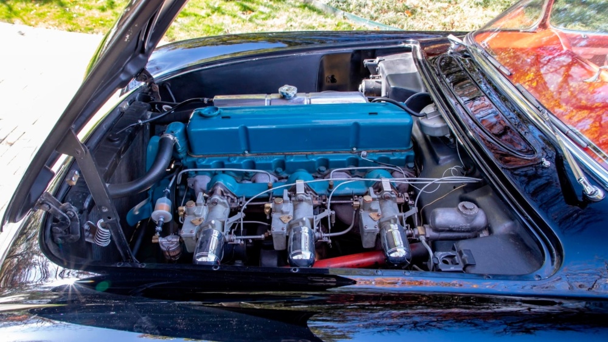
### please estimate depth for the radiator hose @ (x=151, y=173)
Approx. 1.6 m.

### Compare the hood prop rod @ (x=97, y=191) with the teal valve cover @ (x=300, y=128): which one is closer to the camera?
The hood prop rod.

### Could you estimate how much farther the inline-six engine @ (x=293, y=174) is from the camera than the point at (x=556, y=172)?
Approx. 0.3 m.

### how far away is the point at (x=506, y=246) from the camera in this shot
Approx. 1.4 m.

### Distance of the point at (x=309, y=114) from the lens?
Approx. 1.7 m.

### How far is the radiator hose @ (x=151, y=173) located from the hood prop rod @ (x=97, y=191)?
Approx. 0.2 m.

